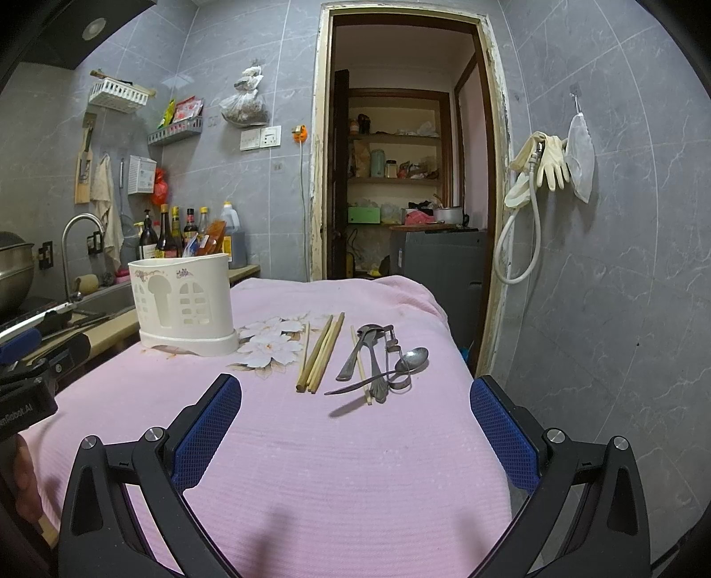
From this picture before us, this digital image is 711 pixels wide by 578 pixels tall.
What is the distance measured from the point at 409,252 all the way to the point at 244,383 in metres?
1.144

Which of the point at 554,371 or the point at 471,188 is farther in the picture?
the point at 471,188

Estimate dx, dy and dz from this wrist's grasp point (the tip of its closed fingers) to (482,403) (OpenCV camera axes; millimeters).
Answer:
(51, 6, -35)

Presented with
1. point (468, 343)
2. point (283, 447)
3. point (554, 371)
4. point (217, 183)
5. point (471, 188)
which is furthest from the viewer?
point (471, 188)

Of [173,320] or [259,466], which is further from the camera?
[173,320]

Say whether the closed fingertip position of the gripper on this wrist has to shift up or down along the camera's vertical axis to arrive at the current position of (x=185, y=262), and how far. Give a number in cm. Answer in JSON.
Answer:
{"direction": "up", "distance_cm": 7.9}

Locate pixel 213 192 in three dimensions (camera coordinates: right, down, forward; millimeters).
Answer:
(-566, -423, 952)

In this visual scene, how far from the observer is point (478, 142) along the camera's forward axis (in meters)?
1.413

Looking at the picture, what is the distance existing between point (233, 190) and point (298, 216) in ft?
0.979

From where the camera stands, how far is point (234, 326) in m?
0.425

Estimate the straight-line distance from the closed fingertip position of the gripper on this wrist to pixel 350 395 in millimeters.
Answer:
145

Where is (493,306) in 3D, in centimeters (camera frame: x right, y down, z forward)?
(56.8, 3.9, 100.6)

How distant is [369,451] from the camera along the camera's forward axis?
0.612ft

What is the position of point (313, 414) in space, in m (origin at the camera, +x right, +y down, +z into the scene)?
(-0.036, 0.107, 0.232)

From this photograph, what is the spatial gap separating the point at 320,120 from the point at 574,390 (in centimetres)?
124.3

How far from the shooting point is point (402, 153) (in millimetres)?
2061

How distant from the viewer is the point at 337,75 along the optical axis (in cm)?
146.9

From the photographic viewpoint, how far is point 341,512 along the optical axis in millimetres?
132

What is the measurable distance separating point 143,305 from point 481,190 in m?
1.736

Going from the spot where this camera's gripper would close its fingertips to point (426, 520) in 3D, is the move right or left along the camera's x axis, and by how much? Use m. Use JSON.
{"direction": "right", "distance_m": 0.044}

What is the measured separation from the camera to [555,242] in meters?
0.718

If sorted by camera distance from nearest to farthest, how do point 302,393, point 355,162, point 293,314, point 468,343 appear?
1. point 302,393
2. point 293,314
3. point 468,343
4. point 355,162

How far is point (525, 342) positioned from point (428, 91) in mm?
2078

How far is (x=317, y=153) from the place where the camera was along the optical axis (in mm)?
901

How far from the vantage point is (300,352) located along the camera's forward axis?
0.354 meters

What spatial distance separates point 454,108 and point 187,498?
97.78 inches

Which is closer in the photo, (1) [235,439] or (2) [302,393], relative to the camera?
(1) [235,439]
